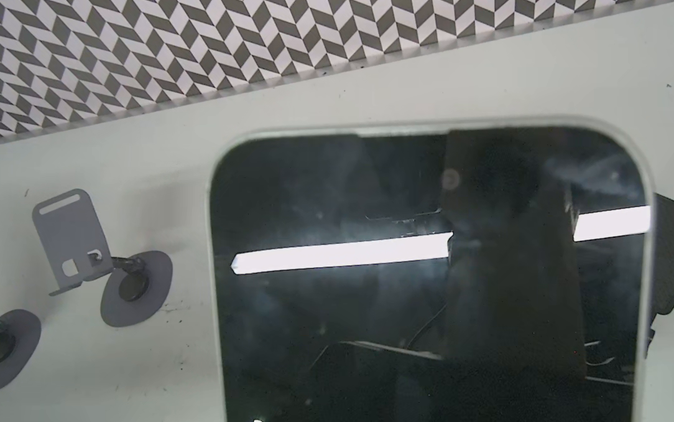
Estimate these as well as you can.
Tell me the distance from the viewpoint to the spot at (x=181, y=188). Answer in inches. 21.4
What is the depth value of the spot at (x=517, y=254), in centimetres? 5.7
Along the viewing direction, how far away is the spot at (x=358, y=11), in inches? 20.9
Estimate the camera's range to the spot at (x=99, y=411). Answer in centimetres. 41.9
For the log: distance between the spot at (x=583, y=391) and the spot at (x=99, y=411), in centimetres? 47.2
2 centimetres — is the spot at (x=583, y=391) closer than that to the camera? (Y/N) N
